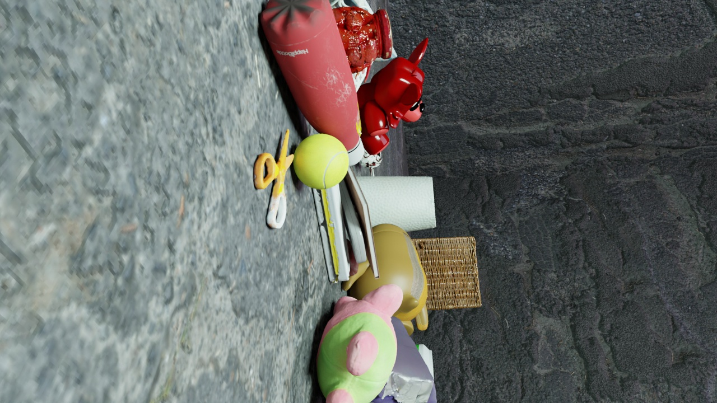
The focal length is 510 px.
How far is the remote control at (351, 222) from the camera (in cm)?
80.5
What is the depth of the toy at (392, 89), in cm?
96.0
